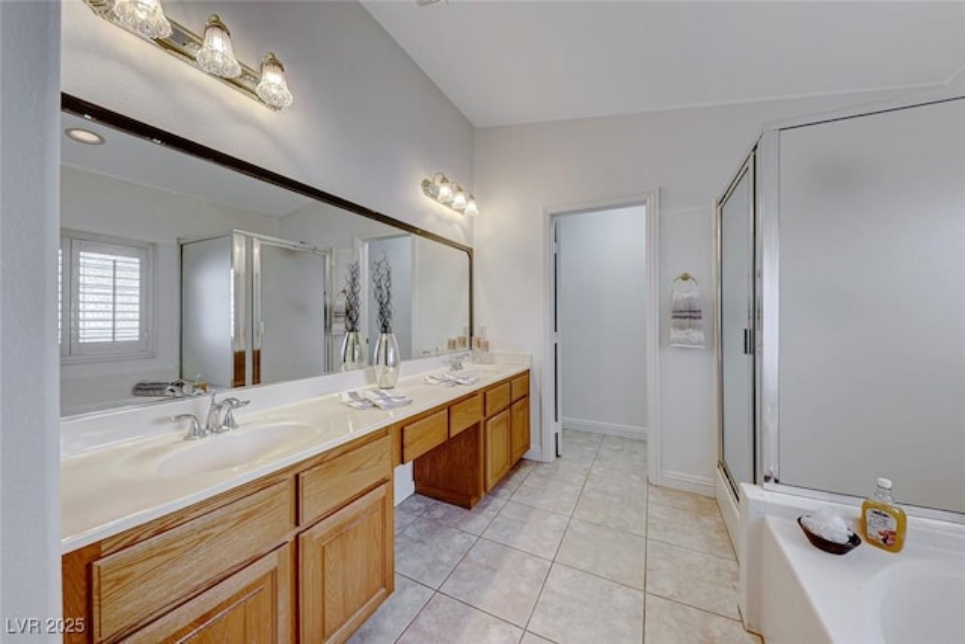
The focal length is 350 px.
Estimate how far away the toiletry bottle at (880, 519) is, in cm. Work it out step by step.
Edge pixels: (887, 478), (881, 549)
Real span ≈ 23.4 cm
Span in the image = √((887 − 881)² + (549 − 478)²) = 71 px
Depth = focal length × real span / span in the image = 350 × 23.4 / 71 = 115.4 cm
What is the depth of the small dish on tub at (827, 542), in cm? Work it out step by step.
Edge pixels: (797, 523), (861, 541)
Real span ≈ 21.4 cm
Span in the image = √((861 − 797)² + (541 − 523)²) = 66 px
Depth = focal length × real span / span in the image = 350 × 21.4 / 66 = 113.5 cm
